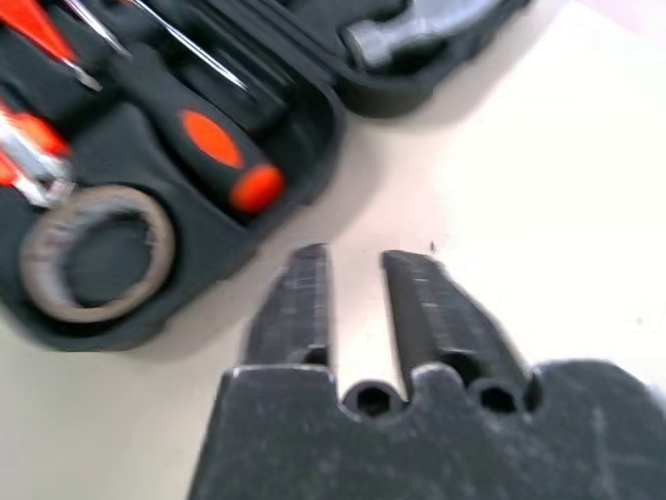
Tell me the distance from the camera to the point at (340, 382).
0.157 m
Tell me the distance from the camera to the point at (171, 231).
0.157 m
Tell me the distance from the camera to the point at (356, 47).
0.185 m
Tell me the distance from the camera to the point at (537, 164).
0.190 m
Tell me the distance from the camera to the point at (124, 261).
0.159 m
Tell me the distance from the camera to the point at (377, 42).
0.187 m
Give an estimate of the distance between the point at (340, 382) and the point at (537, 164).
0.132 m
